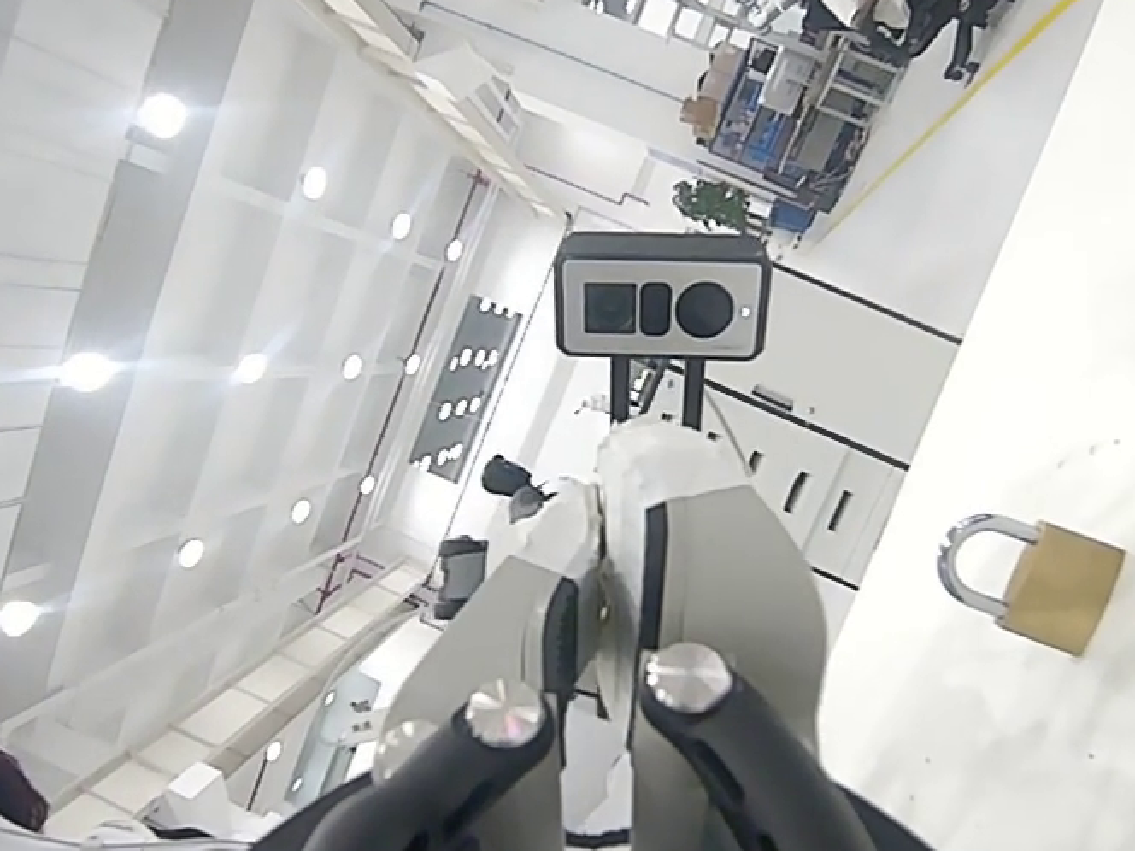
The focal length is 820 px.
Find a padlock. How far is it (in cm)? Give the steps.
Position in the image: (1067, 575)
Endpoints: (1003, 627), (1045, 523)
Size in pixels = √((1045 − 1003)² + (627 − 523)²) = 112 px
Actual size ≈ 4.1 cm
Depth = focal length × actual size / size in pixels = 820 × 4.1 / 112 = 30.0 cm
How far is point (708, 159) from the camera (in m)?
5.70
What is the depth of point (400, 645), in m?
6.86
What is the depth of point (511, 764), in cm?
8.7
